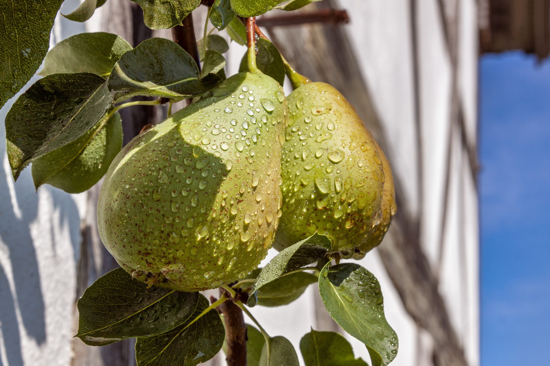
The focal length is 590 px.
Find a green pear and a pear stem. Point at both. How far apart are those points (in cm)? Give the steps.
Green pear: pixel (199, 189), depth ≈ 21.5 cm
Pear stem: pixel (287, 67), depth ≈ 28.7 cm
Gap across the image ≈ 6.8 cm
Depth gap = 28.7 - 21.5 = 7.2 cm
Total distance = √(gap across the image² + depth gap²) = √(6.8² + 7.2²) = 9.9 cm
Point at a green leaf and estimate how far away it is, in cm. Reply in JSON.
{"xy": [129, 309], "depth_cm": 23.9}
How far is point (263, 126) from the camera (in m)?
0.241
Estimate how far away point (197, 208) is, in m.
0.215
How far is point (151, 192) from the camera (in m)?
0.214
